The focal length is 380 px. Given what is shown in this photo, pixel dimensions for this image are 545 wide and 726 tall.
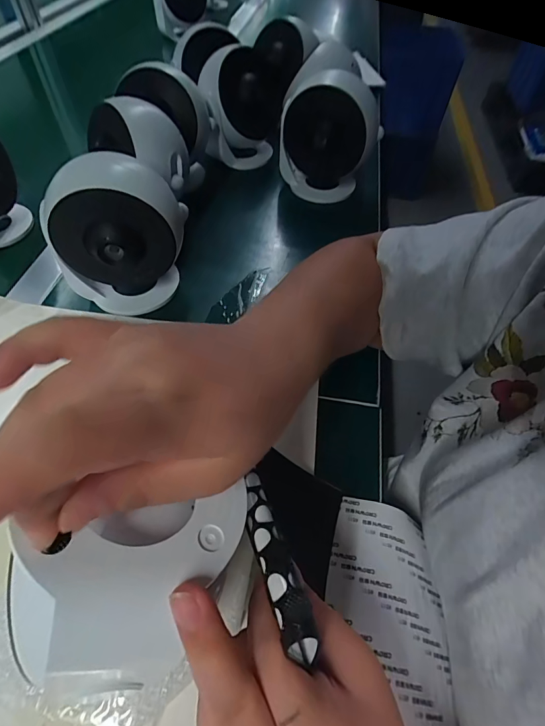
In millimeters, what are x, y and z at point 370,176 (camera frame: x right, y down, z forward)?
(134, -256, 526)

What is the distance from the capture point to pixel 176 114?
455 mm

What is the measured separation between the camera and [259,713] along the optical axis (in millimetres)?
133

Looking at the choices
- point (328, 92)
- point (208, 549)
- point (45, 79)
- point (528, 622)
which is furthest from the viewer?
point (45, 79)

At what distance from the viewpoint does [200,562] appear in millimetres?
151

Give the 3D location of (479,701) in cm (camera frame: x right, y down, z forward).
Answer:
(11.3, 18.4, 20.8)

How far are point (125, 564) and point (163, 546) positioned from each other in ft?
0.048

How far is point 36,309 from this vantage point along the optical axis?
0.379m

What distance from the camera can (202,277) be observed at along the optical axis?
17.17 inches

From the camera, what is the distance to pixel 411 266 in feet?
0.854

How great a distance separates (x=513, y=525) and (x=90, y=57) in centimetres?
149.7

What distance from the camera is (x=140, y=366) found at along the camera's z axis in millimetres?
125

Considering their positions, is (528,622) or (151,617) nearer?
(151,617)

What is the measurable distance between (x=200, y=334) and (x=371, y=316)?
160 millimetres

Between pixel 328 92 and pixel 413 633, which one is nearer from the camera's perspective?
pixel 413 633

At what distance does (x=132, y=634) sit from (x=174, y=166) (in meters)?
0.412

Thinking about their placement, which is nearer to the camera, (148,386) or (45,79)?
(148,386)

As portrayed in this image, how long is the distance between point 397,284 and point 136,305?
26.3 cm

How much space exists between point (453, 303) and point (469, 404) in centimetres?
8.5

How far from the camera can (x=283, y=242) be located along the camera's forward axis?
0.464 metres

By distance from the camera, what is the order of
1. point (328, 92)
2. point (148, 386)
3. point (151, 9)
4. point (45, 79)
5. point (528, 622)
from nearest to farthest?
1. point (148, 386)
2. point (528, 622)
3. point (328, 92)
4. point (151, 9)
5. point (45, 79)

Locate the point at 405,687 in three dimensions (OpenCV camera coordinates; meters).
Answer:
(0.079, 0.192, 0.227)

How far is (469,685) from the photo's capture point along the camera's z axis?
215mm
